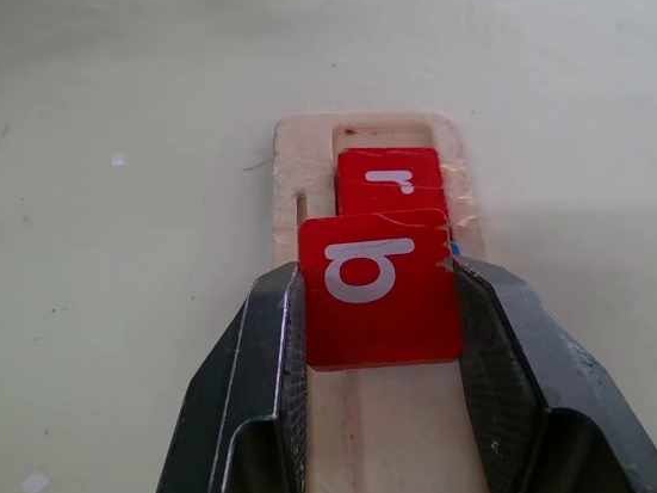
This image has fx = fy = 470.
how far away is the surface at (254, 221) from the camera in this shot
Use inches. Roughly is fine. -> 5 in
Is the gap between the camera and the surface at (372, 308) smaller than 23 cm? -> yes
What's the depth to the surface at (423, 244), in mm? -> 99 mm
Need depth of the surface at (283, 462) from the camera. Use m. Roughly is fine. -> 0.06 m
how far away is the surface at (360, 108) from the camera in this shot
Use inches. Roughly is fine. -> 6 in
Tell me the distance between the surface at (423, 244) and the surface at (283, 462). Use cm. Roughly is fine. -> 5 cm
